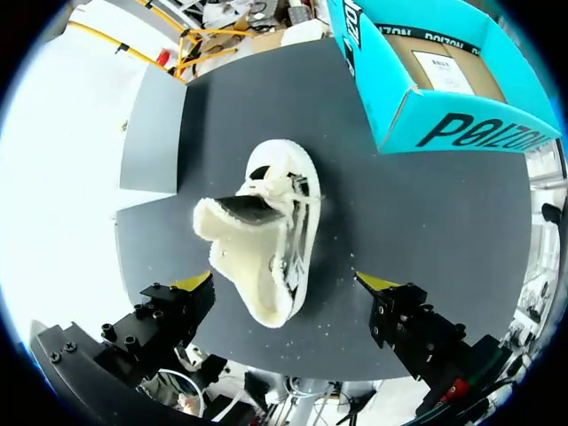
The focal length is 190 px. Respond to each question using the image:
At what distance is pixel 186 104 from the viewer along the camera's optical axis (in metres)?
0.353

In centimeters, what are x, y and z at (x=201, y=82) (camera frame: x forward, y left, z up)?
(34.3, 20.6, 31.5)

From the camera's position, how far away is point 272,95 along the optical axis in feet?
0.929

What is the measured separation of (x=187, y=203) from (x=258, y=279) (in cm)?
21.8

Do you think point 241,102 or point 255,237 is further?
point 241,102

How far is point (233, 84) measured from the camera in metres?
0.311

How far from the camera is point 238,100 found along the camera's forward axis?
12.02 inches

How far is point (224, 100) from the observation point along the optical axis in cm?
31.6

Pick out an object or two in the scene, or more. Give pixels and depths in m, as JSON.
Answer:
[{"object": "shoe", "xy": [267, 225], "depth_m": 0.156}]

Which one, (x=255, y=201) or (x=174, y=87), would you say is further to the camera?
(x=174, y=87)

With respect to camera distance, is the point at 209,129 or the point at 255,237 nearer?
the point at 255,237

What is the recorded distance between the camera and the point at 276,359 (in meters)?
0.279

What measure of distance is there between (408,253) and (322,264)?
0.418ft

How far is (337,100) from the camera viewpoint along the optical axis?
9.79 inches

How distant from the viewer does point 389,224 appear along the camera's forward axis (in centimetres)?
22.8

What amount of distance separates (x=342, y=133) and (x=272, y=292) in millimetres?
248

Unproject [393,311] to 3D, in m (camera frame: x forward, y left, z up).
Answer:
(0.062, -0.046, -0.043)

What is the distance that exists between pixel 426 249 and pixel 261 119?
1.086 ft
